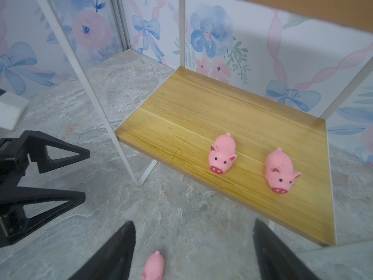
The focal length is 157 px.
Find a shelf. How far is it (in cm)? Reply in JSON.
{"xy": [188, 109], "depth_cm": 26.0}
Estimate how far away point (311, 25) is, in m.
0.36
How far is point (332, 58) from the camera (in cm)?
37.4
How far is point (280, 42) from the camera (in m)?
0.41
